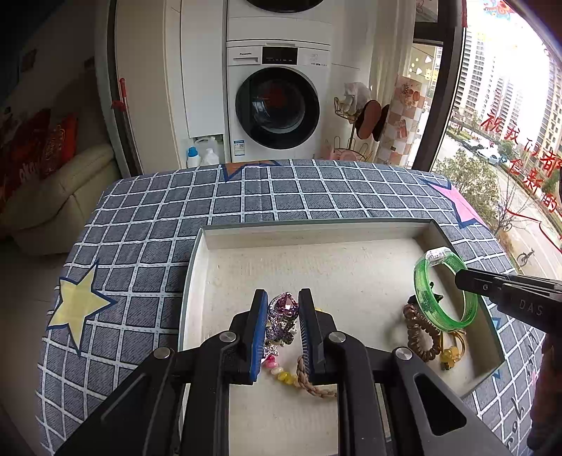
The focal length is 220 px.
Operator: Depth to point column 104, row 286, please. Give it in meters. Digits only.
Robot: 0.184
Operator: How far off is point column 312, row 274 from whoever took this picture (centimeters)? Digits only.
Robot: 21.5
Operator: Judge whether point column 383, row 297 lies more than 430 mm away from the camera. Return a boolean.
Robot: False
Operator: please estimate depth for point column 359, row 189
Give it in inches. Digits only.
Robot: 13.1
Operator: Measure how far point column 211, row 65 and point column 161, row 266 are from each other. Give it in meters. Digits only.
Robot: 1.218
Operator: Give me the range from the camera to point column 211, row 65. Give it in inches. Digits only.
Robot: 33.9
